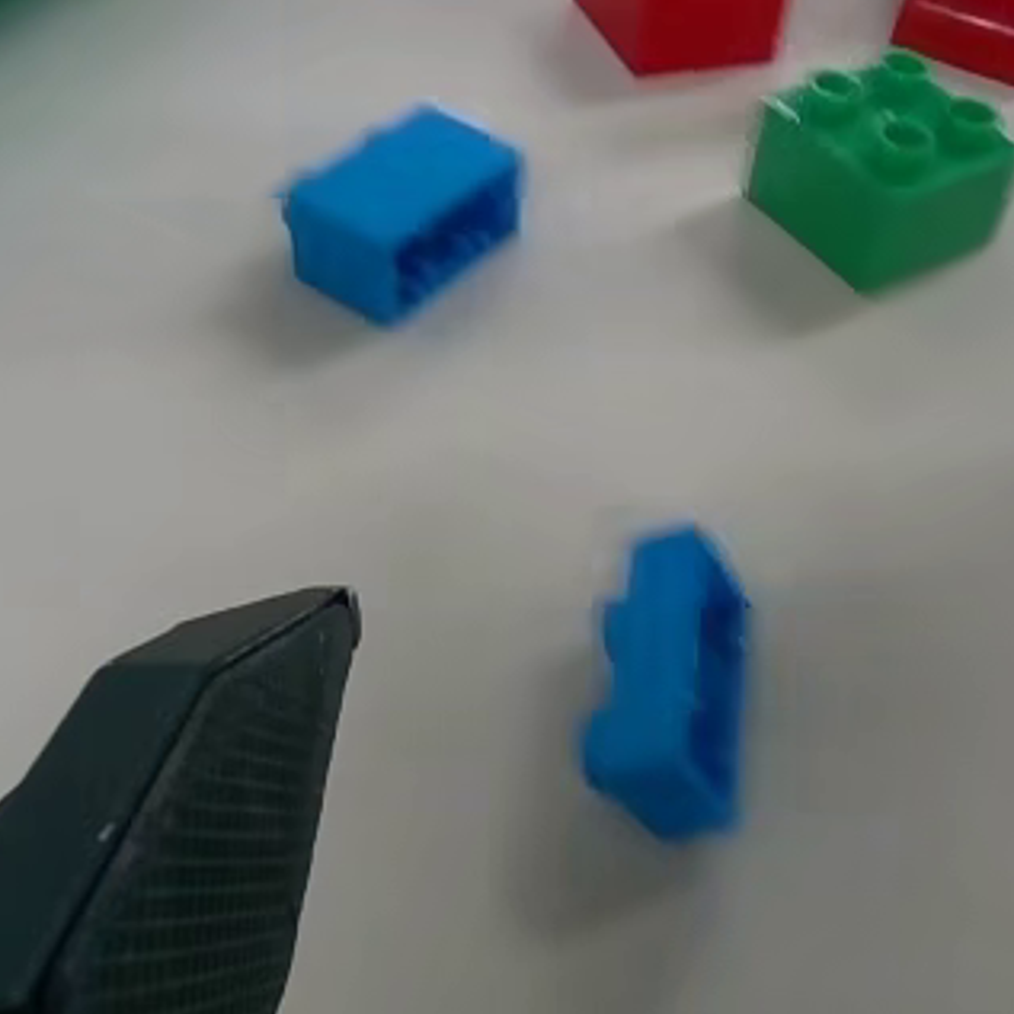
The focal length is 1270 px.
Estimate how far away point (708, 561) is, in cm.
14.0
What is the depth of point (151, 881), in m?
0.064
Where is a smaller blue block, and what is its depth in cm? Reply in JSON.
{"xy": [666, 686], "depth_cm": 12.8}
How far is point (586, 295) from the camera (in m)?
0.190
